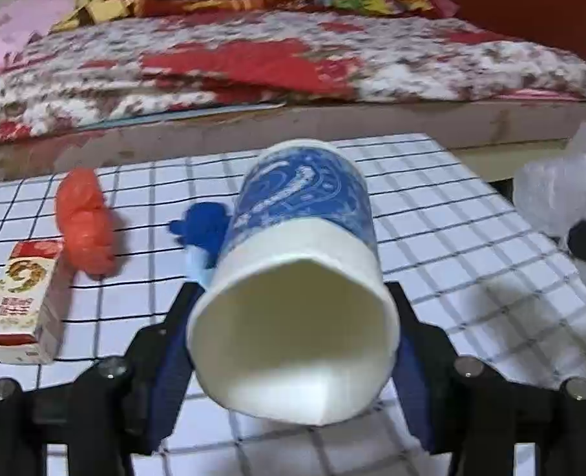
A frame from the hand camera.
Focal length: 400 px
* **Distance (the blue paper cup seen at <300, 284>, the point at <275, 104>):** 51 centimetres
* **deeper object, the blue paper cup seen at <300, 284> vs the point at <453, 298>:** the point at <453, 298>
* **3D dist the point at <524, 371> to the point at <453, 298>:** 9 centimetres
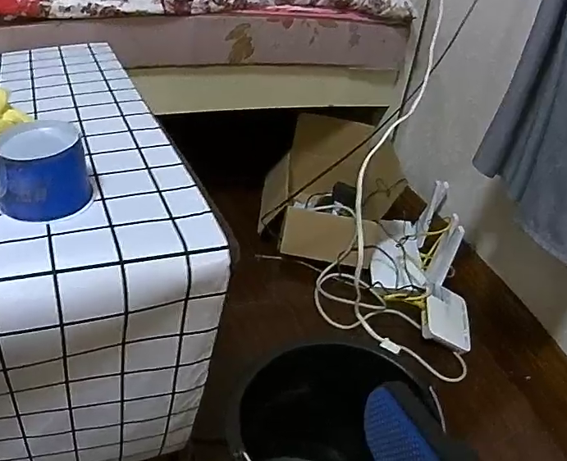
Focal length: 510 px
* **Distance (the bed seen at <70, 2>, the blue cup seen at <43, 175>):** 54 centimetres
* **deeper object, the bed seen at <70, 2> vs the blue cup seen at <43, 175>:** the bed
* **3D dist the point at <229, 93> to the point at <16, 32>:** 43 centimetres
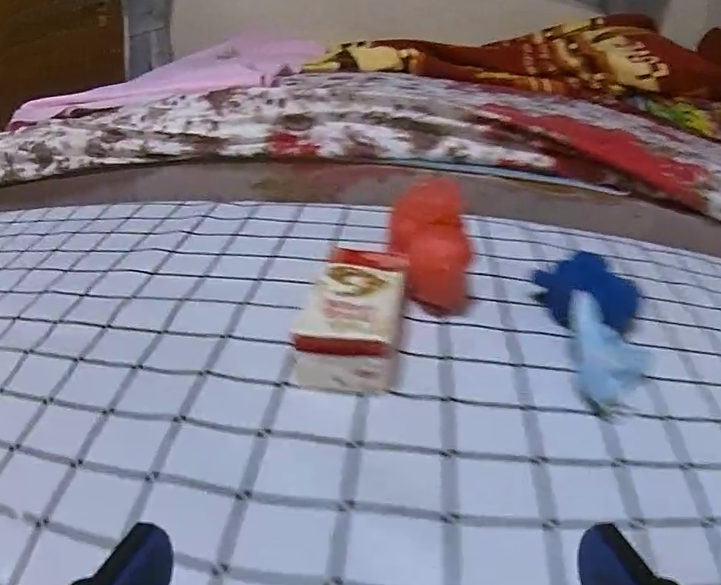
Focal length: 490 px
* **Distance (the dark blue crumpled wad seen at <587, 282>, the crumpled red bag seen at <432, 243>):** 11 centimetres
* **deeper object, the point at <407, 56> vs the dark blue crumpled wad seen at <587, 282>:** the point at <407, 56>
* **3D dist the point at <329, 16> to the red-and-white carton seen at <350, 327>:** 188 centimetres
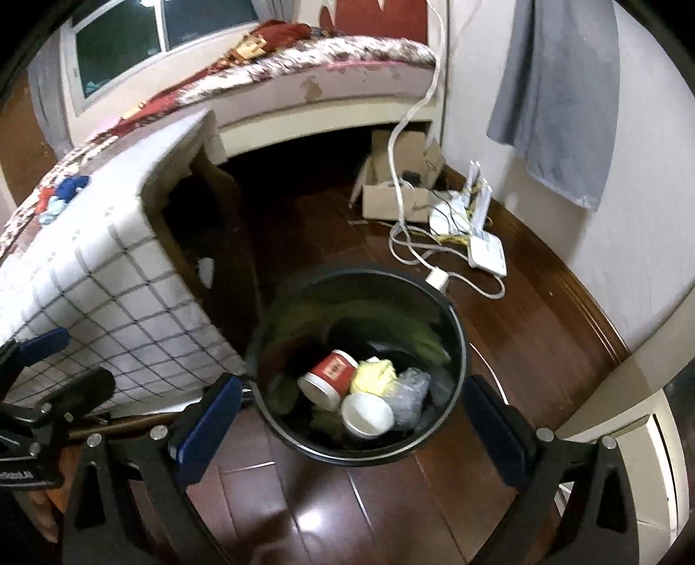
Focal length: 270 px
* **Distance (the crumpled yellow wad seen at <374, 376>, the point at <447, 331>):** 15 centimetres
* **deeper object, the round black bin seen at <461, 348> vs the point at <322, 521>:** the point at <322, 521>
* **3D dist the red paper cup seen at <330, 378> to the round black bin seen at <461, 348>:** 20 centimetres
